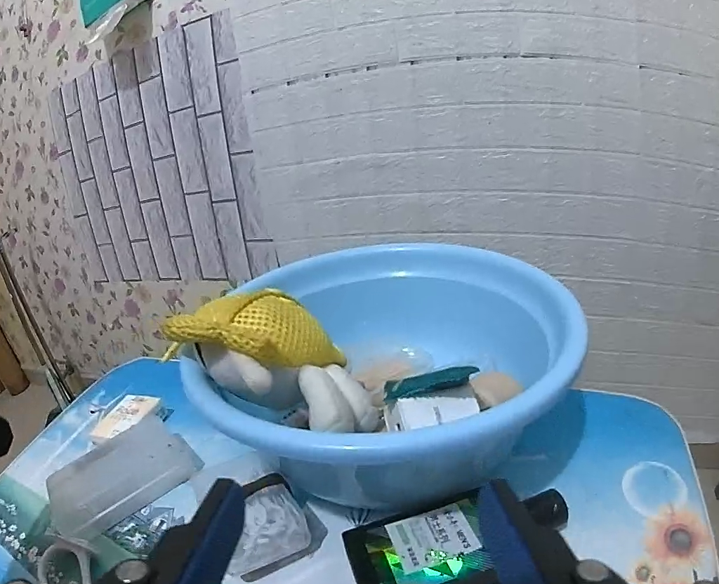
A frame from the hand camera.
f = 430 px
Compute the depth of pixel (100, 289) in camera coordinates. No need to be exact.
I'd estimate 113 cm.
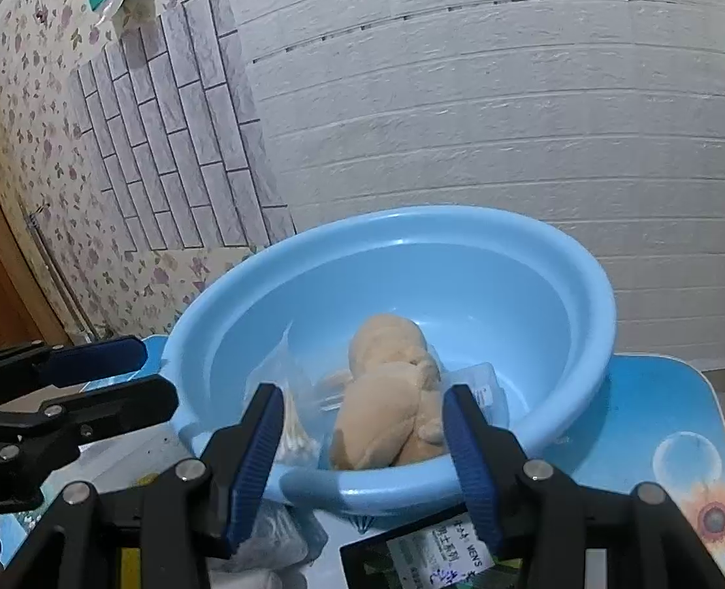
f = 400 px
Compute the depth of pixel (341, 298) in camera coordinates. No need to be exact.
I'd estimate 33 cm.
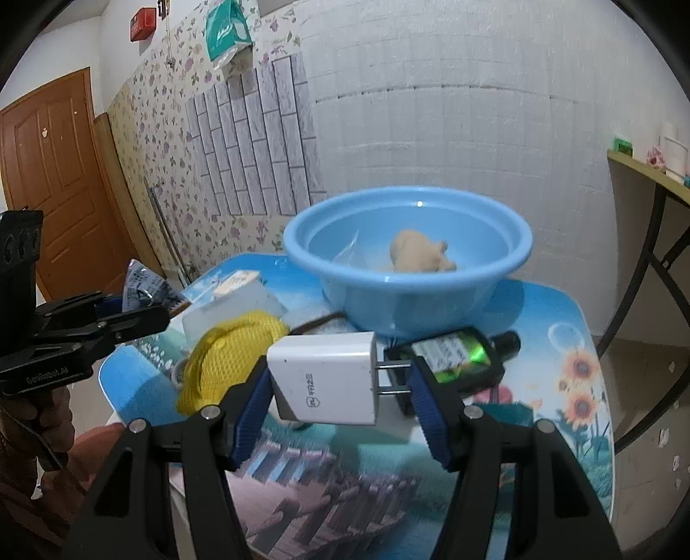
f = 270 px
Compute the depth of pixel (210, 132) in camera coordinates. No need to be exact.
I'd estimate 86 cm.
